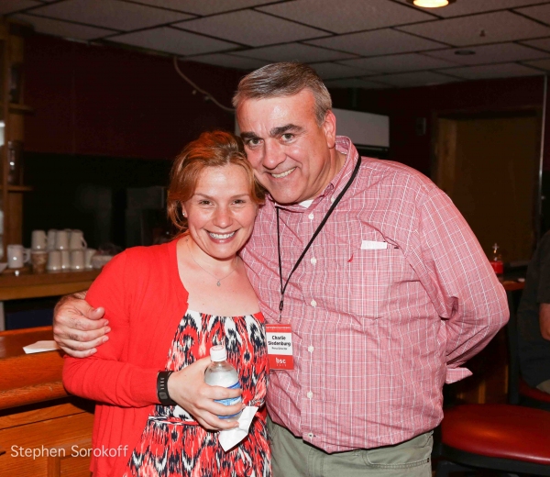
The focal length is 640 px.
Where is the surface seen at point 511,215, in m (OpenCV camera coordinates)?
(3.08, -0.30, 8.31)

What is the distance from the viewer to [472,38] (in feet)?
18.2

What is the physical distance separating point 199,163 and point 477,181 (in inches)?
298

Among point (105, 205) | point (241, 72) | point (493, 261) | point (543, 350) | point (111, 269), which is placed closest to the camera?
point (111, 269)

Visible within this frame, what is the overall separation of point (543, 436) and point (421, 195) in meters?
1.08

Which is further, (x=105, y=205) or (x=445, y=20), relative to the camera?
(x=105, y=205)

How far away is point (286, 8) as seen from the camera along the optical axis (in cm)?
458

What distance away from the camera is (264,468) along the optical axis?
5.76 feet

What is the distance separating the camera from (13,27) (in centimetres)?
516

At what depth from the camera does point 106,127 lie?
6383mm

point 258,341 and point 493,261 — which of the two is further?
point 493,261

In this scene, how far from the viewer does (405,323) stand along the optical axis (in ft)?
5.70

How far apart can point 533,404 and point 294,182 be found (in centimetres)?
184

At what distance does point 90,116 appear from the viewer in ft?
20.5

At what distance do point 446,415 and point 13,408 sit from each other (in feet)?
4.96

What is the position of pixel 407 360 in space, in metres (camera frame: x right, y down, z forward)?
(0.36, 0.33, 1.73)

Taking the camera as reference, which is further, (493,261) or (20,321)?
(20,321)

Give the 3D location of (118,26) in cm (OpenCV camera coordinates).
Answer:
(-130, -176, 531)

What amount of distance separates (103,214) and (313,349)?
15.9ft

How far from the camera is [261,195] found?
6.09 feet

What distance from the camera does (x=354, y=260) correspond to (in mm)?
1744

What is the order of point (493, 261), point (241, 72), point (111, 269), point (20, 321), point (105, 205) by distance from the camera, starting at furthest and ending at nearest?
point (241, 72) → point (105, 205) → point (20, 321) → point (493, 261) → point (111, 269)

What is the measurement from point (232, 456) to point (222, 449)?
4cm
